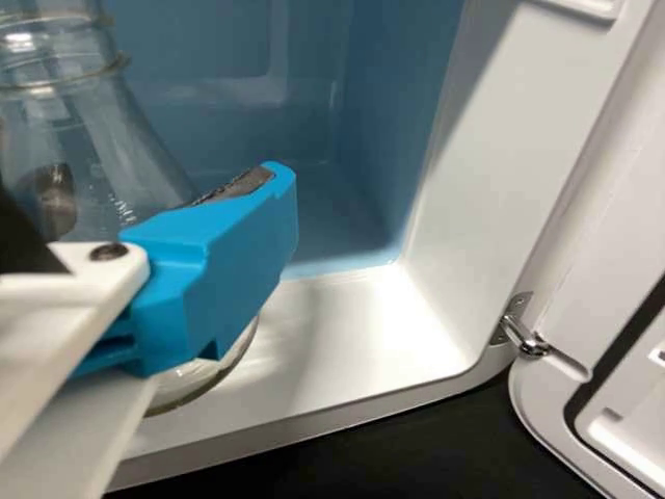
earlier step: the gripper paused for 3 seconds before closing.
[request] Which is nearer to the camera, would you say: pixel [390, 149] or pixel [258, 147]?
[reply] pixel [390, 149]
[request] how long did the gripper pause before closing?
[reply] it paused for 3 seconds.
[request] The door hinge near [525, 338] is how far from the camera? Answer in centimetres. Just the number.
[reply] 19.9
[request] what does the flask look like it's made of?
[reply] clear glass
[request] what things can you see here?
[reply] i can see a clear flask, a blue and white gripper, and a white compartment with a blue back, an open door and a metal hinge.
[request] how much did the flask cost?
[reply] i can't tell its price from the photo.
